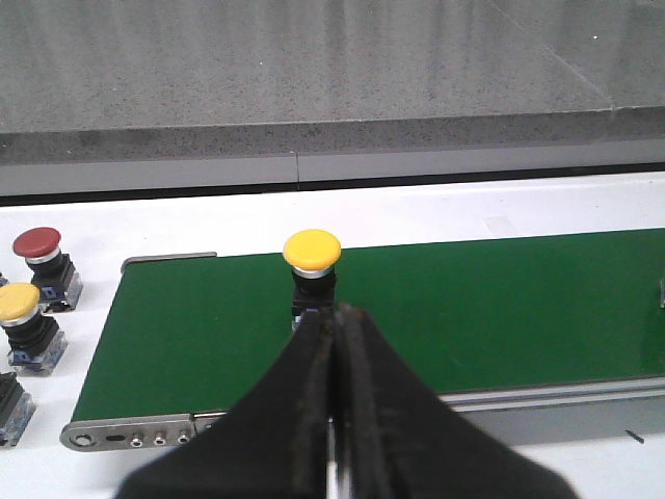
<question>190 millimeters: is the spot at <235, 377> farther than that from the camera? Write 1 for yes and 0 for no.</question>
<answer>1</answer>
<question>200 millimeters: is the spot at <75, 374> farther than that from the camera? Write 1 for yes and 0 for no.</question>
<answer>1</answer>
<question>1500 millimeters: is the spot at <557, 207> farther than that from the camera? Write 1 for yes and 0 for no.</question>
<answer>0</answer>
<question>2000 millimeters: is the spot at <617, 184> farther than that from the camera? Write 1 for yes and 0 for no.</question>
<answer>0</answer>
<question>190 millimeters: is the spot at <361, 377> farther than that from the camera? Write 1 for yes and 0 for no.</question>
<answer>0</answer>
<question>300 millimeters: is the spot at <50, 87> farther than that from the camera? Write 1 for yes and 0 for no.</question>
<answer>1</answer>
